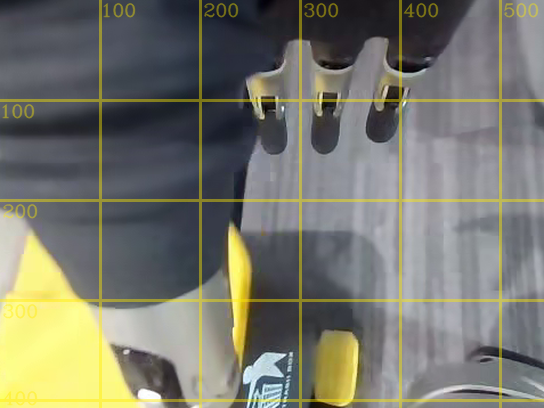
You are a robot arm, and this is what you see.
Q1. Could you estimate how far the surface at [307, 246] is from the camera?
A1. 27.9 inches.

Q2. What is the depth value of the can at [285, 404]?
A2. 14.1 inches.

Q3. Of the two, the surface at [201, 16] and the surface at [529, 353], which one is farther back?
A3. The surface at [529, 353].

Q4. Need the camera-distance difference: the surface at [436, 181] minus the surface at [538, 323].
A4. 5.9 inches.

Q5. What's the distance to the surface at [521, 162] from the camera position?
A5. 21.9 inches.

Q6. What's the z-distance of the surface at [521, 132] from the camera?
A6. 22.5 inches.

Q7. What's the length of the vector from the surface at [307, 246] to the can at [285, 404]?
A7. 14.9 inches.

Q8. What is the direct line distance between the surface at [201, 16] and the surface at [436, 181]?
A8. 25.5 inches.

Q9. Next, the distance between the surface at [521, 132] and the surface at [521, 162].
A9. 2.2 inches.

